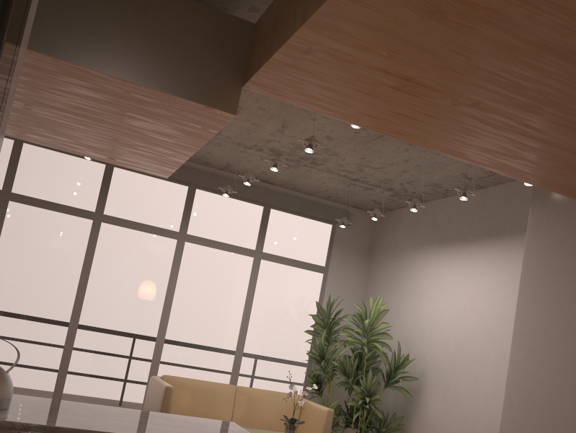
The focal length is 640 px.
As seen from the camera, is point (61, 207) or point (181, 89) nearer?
point (181, 89)

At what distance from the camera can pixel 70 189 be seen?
759cm

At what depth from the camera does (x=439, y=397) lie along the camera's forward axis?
21.8 ft

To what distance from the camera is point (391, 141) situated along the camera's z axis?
5.97m

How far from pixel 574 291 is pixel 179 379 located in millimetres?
4020

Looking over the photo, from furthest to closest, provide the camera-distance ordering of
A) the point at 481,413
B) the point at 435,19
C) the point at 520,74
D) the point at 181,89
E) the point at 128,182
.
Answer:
1. the point at 128,182
2. the point at 481,413
3. the point at 181,89
4. the point at 520,74
5. the point at 435,19

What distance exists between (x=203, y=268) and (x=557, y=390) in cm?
481

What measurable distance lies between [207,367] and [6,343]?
233cm

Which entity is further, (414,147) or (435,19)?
(414,147)

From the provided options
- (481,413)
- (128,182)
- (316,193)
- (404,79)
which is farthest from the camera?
(316,193)

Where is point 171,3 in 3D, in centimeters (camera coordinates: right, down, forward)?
(-65, -119, 368)

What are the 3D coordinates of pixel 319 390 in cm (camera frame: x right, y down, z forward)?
(39, 216, 778)

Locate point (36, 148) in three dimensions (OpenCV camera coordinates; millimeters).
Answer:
(-2897, -777, 7518)

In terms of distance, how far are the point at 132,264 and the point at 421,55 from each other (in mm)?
5543

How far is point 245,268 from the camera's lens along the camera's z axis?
325 inches

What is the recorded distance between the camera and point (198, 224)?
810 cm

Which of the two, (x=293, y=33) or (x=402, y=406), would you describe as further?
(x=402, y=406)

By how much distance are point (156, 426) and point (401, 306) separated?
5.27 metres

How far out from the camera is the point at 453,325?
6.74 meters

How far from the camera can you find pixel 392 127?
3931 millimetres

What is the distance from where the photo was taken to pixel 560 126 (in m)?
3.43

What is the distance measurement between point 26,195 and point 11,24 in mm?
7607

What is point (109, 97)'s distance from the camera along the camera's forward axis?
3869 mm
